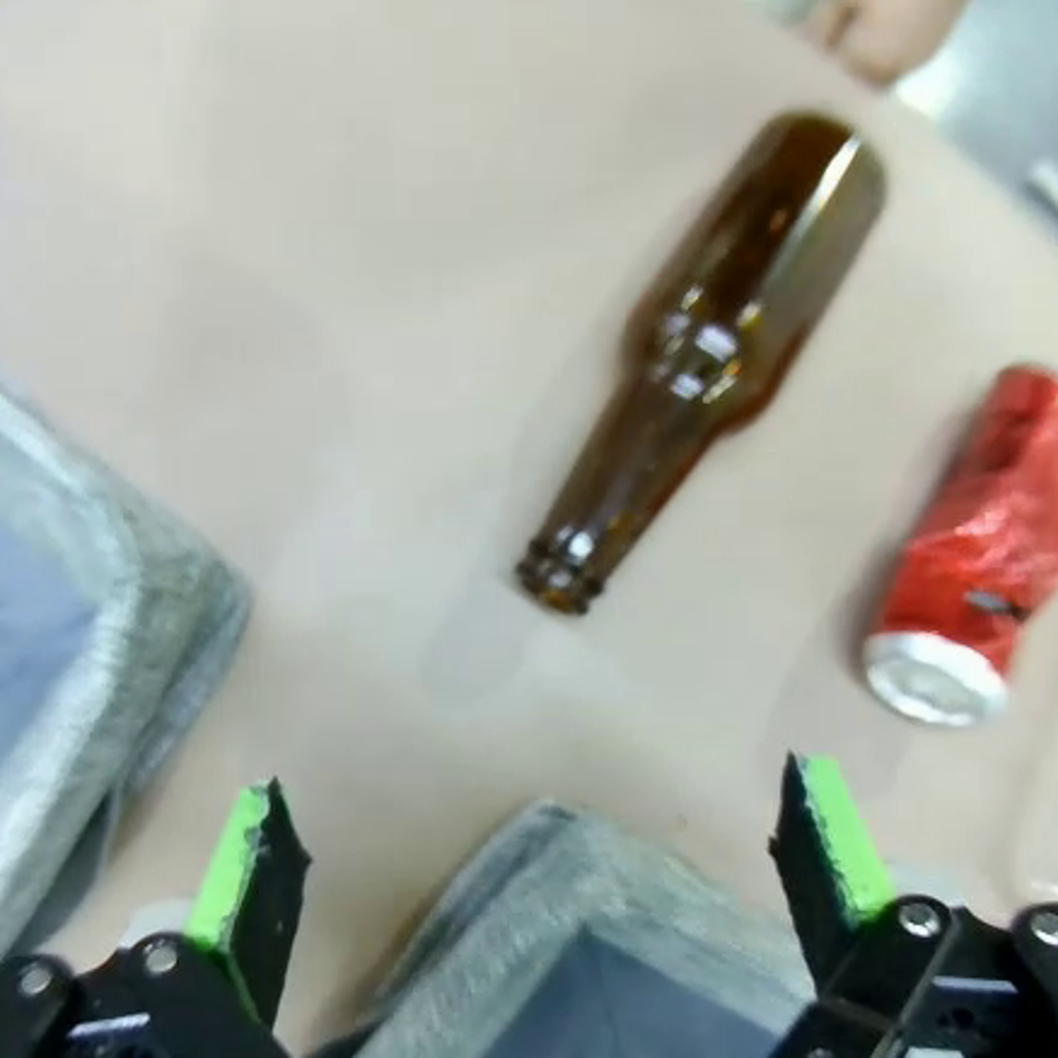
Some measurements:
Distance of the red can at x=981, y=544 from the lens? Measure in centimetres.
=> Around 25.9 centimetres
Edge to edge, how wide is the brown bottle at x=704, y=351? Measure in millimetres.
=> Around 45 millimetres
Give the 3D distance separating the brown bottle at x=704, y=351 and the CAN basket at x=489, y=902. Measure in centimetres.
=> Around 17.4 centimetres
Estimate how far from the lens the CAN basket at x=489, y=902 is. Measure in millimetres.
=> Around 247 millimetres
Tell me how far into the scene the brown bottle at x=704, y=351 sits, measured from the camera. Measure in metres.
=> Around 0.251 metres
